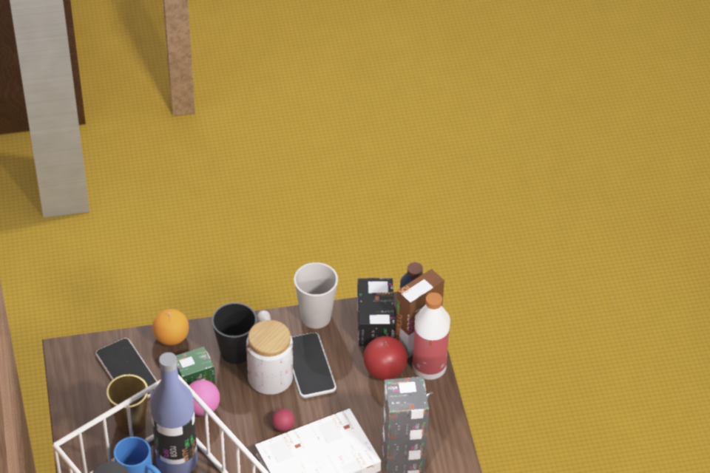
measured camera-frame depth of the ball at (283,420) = 11.9 feet
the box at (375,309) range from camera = 12.4 feet
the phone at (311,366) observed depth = 12.3 feet
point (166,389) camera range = 11.3 feet
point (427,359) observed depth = 12.2 feet
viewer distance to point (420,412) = 11.4 feet
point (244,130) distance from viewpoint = 18.0 feet
